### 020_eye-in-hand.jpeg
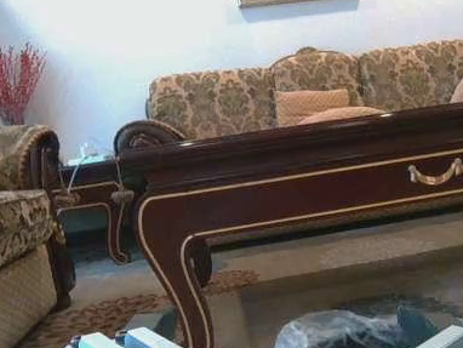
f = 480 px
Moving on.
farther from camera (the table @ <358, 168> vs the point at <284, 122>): The point at <284, 122>
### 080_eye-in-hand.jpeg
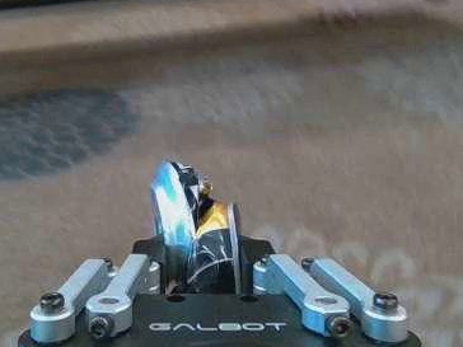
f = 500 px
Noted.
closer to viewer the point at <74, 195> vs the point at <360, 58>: The point at <74, 195>
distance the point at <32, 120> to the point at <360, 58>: 0.66 m
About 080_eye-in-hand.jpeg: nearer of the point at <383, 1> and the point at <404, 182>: The point at <404, 182>
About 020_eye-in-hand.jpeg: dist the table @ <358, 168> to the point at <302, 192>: 0.13 m
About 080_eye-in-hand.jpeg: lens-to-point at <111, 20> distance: 1.48 m
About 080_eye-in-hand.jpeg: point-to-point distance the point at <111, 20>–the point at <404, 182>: 1.14 m
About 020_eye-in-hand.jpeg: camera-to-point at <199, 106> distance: 2.85 m
